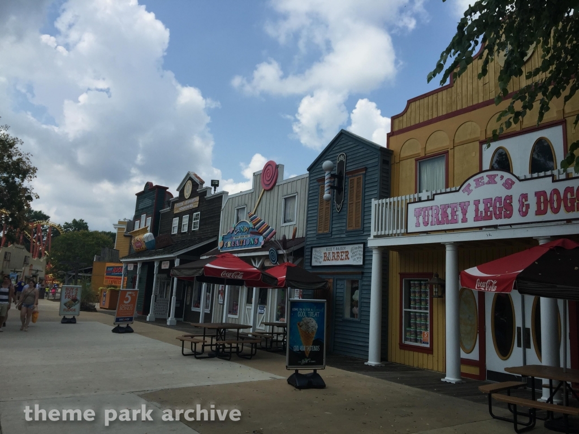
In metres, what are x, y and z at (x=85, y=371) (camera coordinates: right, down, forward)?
(-3.84, 2.90, 8.58)

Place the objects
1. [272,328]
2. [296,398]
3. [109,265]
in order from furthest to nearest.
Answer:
[109,265] → [272,328] → [296,398]

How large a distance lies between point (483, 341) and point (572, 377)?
4063 millimetres

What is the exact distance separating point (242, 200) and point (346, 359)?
951 cm

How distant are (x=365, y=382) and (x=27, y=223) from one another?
1562 centimetres

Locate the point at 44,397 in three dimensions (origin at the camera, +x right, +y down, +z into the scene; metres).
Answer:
(-3.48, 2.57, 6.50)

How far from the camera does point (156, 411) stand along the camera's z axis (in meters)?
6.02

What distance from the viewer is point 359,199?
43.1 ft

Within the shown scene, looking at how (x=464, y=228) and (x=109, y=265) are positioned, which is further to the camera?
(x=109, y=265)

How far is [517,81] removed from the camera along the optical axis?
1000 centimetres

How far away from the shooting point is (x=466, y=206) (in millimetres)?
9125

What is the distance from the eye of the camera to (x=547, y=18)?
608 cm

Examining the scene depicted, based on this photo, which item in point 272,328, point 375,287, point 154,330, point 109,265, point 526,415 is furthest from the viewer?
point 109,265

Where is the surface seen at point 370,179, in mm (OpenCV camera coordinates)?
(2278, -1047, 12914)

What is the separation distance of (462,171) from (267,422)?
7652mm

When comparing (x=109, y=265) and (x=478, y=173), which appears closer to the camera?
(x=478, y=173)

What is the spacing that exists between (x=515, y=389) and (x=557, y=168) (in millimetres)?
4369

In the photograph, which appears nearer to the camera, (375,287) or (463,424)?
(463,424)

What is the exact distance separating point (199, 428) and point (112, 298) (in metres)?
26.1

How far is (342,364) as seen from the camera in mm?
11180

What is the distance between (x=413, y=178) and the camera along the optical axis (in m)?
12.1

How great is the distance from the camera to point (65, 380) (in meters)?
7.74

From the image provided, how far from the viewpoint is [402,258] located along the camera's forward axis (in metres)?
12.0
